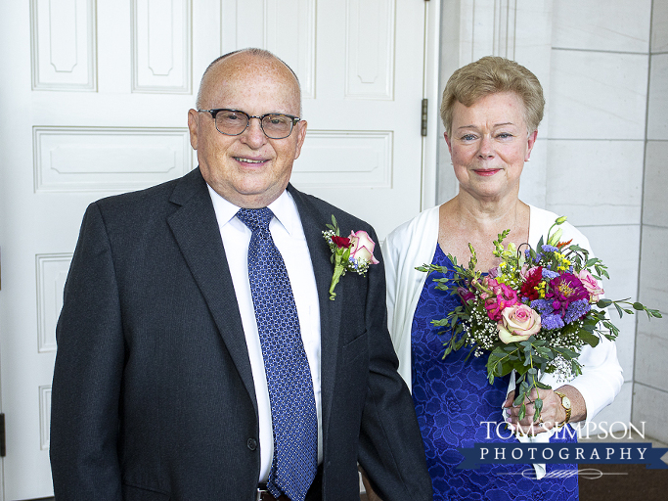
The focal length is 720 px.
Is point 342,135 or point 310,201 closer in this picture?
point 310,201

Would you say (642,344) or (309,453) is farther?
(642,344)

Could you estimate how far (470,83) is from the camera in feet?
7.17

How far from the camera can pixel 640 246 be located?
15.5 feet

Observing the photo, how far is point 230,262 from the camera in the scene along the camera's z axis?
71.6 inches

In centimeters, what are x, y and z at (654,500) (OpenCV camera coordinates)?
(172, 134, 383)

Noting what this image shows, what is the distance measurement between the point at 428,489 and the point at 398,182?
2250 millimetres

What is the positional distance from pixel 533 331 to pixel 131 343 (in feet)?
3.35

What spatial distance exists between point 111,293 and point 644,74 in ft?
13.3

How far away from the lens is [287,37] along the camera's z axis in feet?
12.1

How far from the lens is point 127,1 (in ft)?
11.2

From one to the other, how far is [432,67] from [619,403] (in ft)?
8.42

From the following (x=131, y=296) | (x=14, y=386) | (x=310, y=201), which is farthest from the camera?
(x=14, y=386)

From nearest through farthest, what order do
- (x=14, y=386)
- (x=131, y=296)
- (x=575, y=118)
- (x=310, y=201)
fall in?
(x=131, y=296), (x=310, y=201), (x=14, y=386), (x=575, y=118)

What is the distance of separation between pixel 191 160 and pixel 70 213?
2.09 ft

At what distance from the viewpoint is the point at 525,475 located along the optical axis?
84.8 inches

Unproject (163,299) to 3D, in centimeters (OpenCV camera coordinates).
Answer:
(-40, 12, 170)

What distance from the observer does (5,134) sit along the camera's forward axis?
130 inches

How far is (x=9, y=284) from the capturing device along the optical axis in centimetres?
337

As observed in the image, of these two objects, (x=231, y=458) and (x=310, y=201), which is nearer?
(x=231, y=458)

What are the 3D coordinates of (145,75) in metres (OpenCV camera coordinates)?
(-0.92, -0.85, 3.50)

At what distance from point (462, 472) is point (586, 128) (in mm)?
2937

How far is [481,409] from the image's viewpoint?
2.15 metres
